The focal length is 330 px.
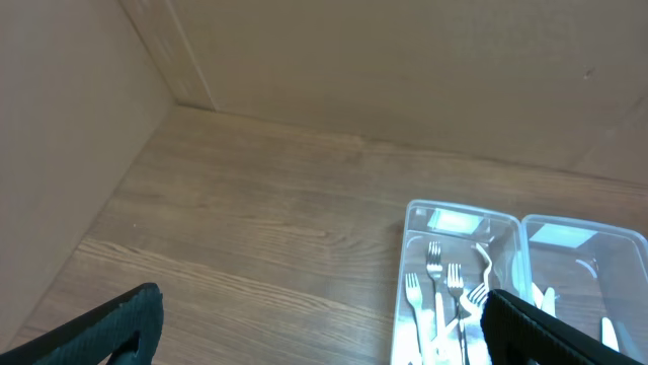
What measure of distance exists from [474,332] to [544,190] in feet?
1.124

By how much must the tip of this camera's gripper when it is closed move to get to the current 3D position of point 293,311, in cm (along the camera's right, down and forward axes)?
(-5.5, 18.7, 47.2)

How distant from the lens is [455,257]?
24.00 inches

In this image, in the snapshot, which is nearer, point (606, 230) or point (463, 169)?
point (606, 230)

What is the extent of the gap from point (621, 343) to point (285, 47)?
745 mm

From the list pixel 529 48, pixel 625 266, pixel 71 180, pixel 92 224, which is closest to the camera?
pixel 529 48

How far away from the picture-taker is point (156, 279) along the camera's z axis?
0.604 meters

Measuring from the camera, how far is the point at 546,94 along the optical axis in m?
0.554

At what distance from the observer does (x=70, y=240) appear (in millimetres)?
631

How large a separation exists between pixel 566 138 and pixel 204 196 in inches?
28.74

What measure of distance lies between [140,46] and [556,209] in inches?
36.39

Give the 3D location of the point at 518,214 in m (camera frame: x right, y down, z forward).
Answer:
(0.385, 0.061, 0.651)

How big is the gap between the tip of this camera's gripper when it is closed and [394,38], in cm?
52.9

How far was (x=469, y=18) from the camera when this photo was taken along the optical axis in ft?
1.572

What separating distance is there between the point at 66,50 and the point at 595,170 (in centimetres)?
101.9

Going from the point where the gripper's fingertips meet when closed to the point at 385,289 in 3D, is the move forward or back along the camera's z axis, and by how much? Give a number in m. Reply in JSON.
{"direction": "forward", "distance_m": 0.489}

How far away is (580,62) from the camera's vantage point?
493 millimetres

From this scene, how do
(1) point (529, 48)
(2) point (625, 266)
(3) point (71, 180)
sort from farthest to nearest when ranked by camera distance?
(3) point (71, 180), (2) point (625, 266), (1) point (529, 48)

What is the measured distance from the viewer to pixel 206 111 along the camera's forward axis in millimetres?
829

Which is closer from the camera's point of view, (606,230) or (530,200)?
(606,230)

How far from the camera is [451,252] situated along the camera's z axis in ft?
2.017

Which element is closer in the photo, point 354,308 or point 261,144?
point 354,308

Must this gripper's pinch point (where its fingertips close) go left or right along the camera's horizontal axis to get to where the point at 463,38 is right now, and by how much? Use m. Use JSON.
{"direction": "right", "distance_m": 0.214}

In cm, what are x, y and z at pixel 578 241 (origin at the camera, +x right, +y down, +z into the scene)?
(44.3, 10.1, 56.9)

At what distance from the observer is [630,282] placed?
0.516m

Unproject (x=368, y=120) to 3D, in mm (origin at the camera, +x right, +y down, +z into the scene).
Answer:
(92, -137, 712)

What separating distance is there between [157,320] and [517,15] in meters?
0.559
